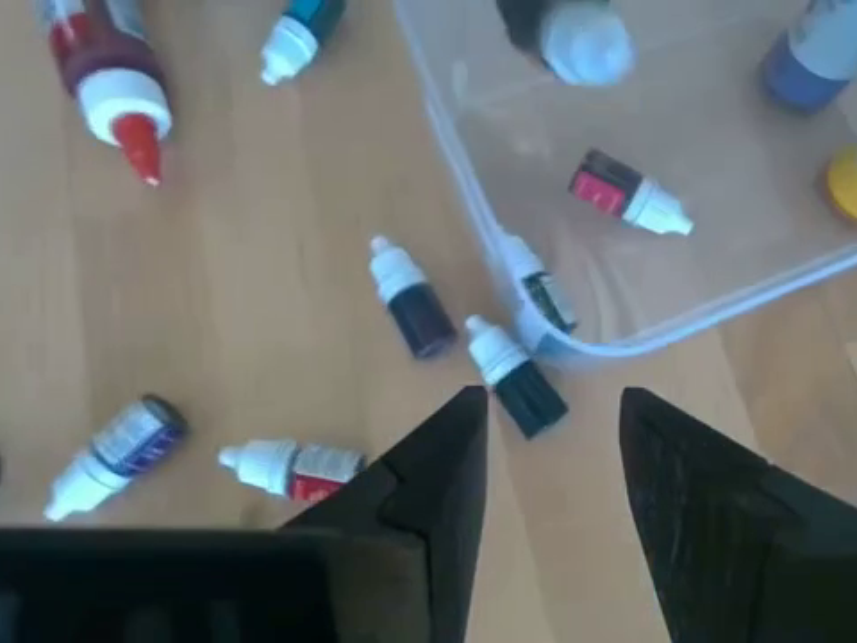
### In the camera view, which way is the purple-labelled bottle at [136, 440] from the small teal bottle at [311, 34]: left or right?
left

### To sit in the horizontal centre of the image, should the white cap at [586, 41] move right or left?
left

### Camera-relative depth: does the white cap at [586, 41] move closer or farther to get to the small teal bottle at [311, 34]?
farther

### If the gripper has to reach the small teal bottle at [311, 34], which way should it move vertically in the image, up or down?
up

